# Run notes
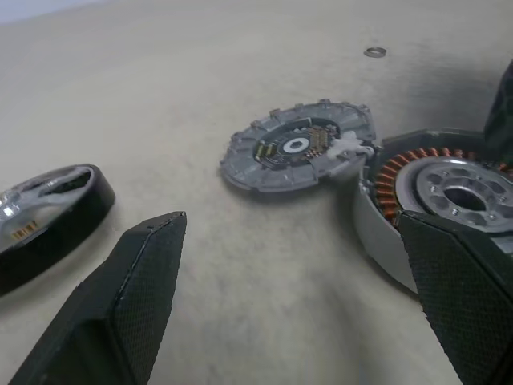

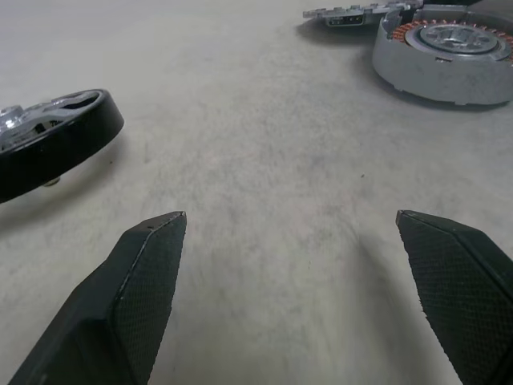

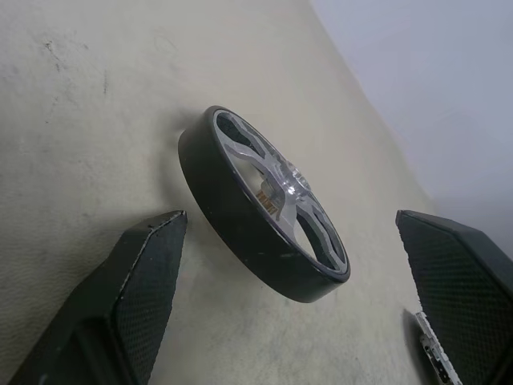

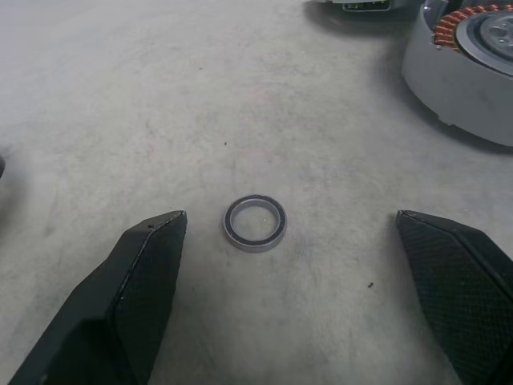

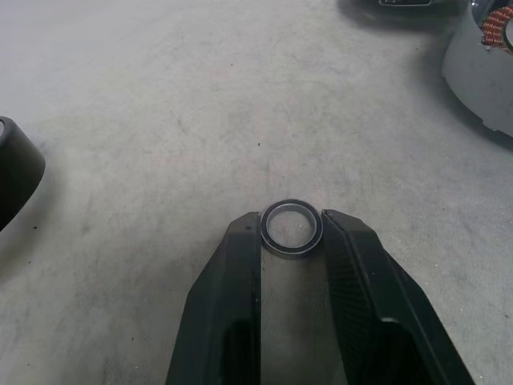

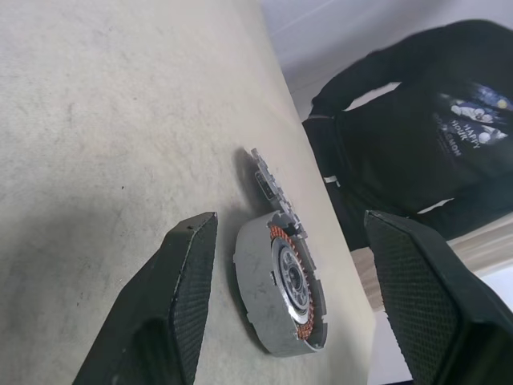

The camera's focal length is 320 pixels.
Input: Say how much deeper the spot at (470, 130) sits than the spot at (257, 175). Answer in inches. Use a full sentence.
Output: The spot at (470, 130) sits deeper in the scene than the spot at (257, 175), by 18.1 in.
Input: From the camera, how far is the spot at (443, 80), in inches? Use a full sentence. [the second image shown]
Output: The estimated depth of the spot at (443, 80) from the camera is 6.6 in.
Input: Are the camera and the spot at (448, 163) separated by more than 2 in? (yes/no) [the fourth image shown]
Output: Yes.
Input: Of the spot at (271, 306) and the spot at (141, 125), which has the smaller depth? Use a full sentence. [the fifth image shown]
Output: Comparing how far the spot at (271, 306) and the spot at (141, 125) are from the camera, the nearer is the spot at (271, 306).
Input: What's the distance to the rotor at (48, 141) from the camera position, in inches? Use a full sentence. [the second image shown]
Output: Measured from the camera, the rotor at (48, 141) is 4.3 in away.
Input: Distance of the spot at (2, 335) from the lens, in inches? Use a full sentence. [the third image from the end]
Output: The depth of the spot at (2, 335) is 3.4 in.
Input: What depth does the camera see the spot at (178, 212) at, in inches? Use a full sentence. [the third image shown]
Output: The picture puts the spot at (178, 212) at a depth of 3.6 in.
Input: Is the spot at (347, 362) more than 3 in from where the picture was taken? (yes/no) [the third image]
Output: Yes.
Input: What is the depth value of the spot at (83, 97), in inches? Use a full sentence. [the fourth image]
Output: From the lens, the spot at (83, 97) is about 6.1 in away.
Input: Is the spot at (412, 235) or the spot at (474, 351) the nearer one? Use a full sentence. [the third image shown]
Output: Comparing how far the spot at (412, 235) and the spot at (474, 351) are from the camera, the nearer is the spot at (474, 351).
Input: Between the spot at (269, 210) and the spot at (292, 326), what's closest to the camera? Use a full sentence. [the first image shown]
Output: Comparing the spot at (269, 210) with the spot at (292, 326), the nearer to the camera is the spot at (292, 326).
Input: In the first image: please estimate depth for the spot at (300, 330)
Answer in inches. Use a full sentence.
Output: The scene depth at the spot at (300, 330) is 4.8 in.
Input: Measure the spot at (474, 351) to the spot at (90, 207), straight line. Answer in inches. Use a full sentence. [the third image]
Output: The distance from the spot at (474, 351) to the spot at (90, 207) is 4.0 in.
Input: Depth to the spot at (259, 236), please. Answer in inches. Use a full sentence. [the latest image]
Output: The distance between the lens and the spot at (259, 236) is 7.6 in.
